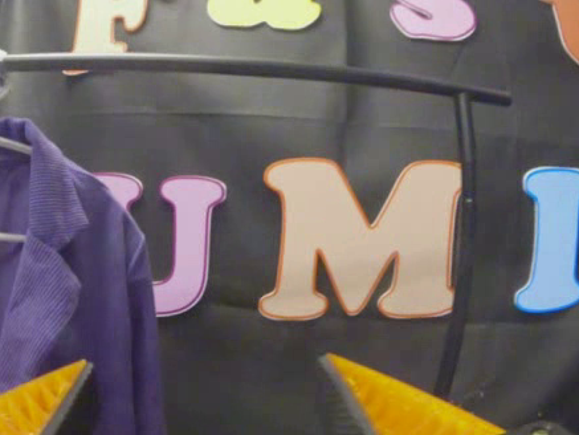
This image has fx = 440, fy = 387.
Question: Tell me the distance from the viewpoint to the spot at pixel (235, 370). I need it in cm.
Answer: 75.3 centimeters

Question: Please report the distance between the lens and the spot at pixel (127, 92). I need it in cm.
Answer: 80.3 centimeters

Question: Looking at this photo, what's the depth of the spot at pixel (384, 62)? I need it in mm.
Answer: 770 millimeters

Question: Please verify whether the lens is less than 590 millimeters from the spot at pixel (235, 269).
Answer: No

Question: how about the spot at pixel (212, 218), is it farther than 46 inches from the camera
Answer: No

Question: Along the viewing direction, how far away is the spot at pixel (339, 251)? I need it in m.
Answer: 0.737 meters

